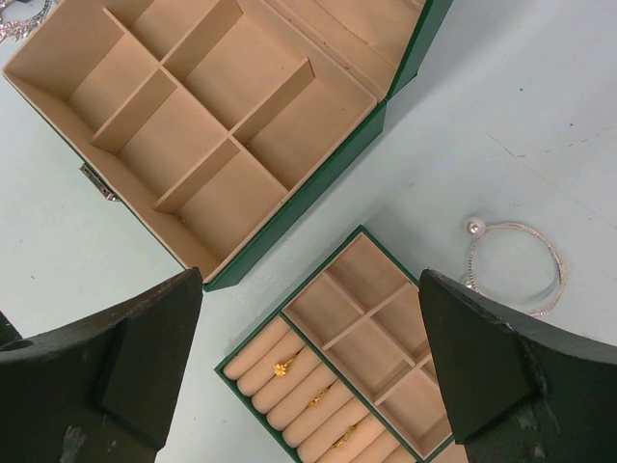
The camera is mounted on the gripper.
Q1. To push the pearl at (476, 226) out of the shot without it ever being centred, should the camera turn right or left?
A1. left

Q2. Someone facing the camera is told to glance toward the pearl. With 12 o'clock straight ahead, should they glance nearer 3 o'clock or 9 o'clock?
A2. 9 o'clock

